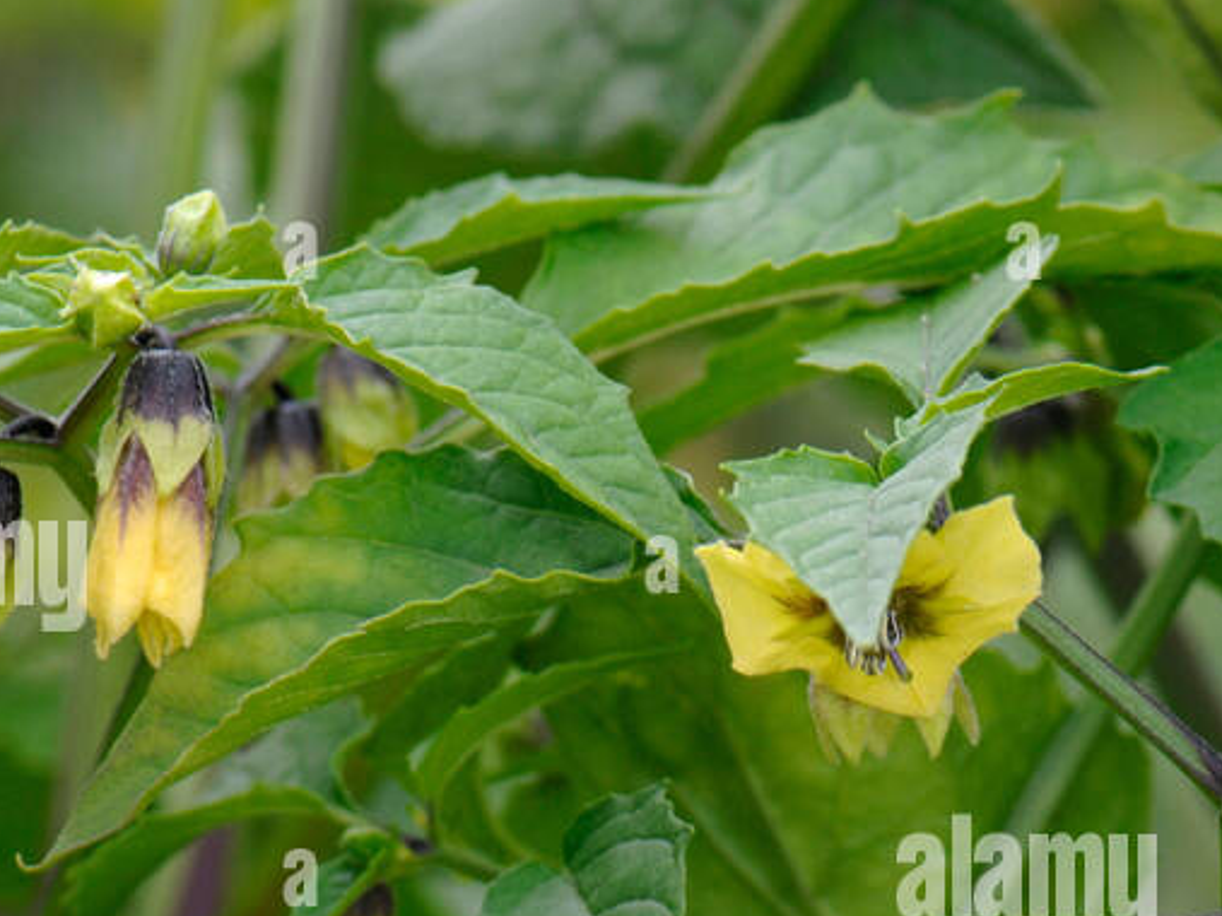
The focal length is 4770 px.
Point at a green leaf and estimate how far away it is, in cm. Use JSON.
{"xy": [348, 608], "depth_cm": 30.6}
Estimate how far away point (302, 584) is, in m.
0.307
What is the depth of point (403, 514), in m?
0.308
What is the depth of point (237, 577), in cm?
30.6
